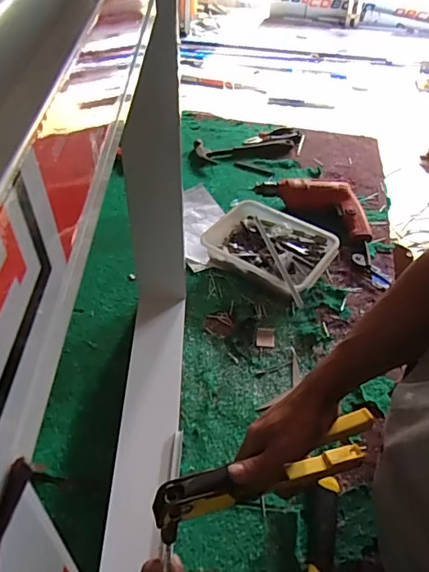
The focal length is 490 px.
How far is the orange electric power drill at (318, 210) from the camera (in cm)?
102.1
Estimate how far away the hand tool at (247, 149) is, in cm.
123.8
